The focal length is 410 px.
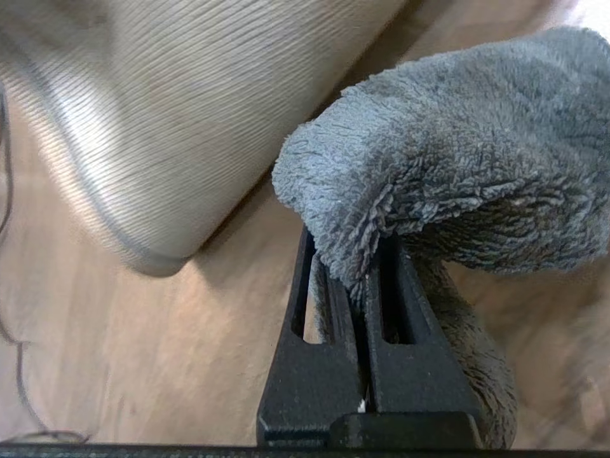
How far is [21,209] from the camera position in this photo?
842 millimetres

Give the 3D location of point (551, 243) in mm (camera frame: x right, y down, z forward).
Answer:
(81, 5, 132)

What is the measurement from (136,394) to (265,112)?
1.494 feet

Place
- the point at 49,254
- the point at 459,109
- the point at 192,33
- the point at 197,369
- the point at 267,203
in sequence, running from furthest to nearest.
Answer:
the point at 49,254 → the point at 197,369 → the point at 267,203 → the point at 192,33 → the point at 459,109

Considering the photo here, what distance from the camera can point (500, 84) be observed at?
0.126 metres

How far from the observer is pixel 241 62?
0.653ft

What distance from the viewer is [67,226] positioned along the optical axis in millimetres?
664

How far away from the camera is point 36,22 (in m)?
0.220

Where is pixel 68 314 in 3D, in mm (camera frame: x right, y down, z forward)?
(-391, 142, 686)

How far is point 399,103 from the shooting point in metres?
0.114

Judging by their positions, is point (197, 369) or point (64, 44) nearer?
point (64, 44)

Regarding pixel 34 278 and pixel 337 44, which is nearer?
pixel 337 44

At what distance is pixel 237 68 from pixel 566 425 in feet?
0.851

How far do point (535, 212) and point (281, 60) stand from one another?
0.137 metres

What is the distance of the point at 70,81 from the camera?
23.9 cm

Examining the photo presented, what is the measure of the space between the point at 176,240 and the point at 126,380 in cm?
34.2

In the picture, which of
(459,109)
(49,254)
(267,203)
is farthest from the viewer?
(49,254)

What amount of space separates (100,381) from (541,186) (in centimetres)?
65.8

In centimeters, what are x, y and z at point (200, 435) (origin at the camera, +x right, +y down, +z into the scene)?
(-11.0, 21.7, 43.1)

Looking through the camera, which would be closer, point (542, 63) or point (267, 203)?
point (542, 63)

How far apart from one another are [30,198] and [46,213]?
0.316 ft

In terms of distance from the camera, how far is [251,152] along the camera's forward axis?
0.253 metres

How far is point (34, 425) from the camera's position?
0.871m
